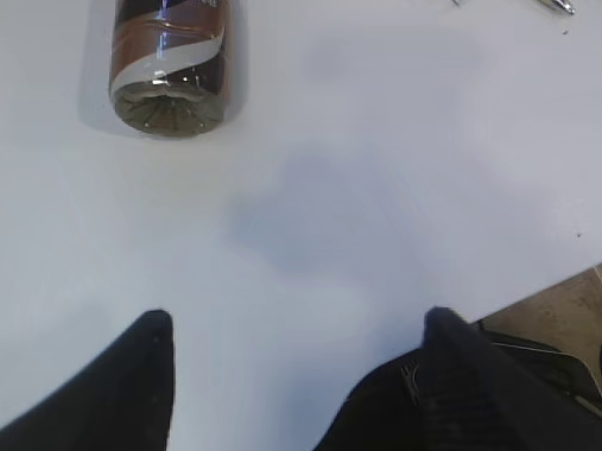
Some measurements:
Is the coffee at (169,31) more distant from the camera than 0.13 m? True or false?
True.
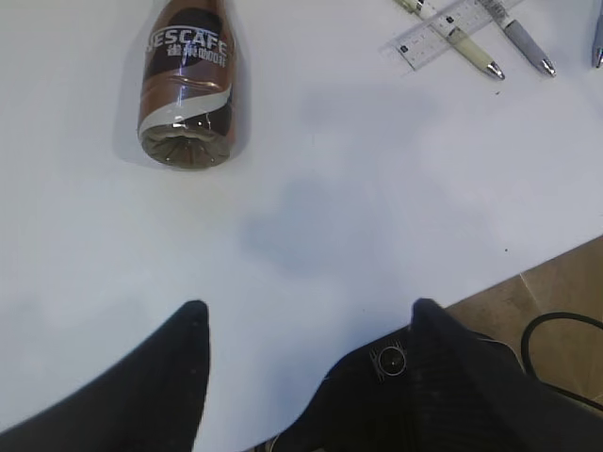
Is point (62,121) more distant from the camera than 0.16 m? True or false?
True.
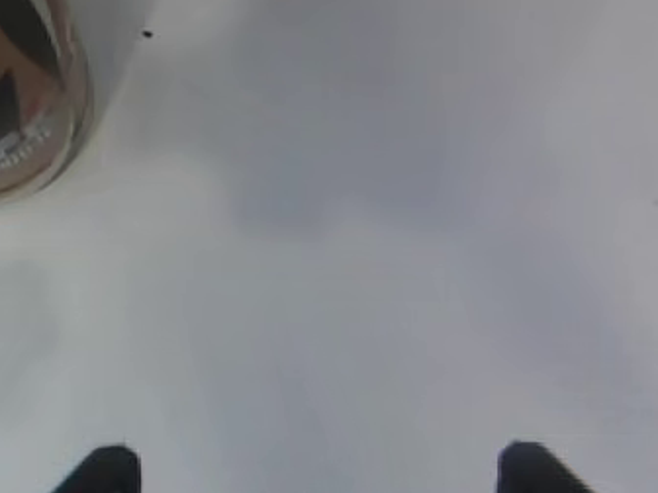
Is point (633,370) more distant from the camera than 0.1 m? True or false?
True.
